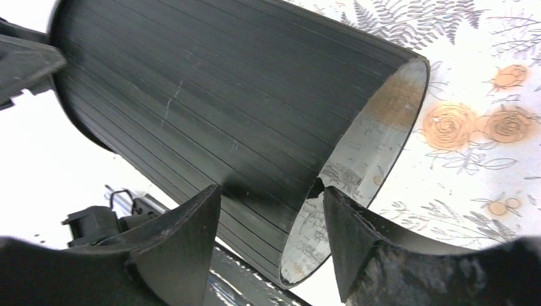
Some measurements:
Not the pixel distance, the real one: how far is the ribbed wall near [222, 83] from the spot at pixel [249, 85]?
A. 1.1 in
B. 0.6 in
B
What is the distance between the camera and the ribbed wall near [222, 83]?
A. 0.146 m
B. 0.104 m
A
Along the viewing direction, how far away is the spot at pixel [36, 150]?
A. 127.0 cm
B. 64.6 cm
B
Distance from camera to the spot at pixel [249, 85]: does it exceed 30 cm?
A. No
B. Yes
A
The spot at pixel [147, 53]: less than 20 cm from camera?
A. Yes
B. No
A
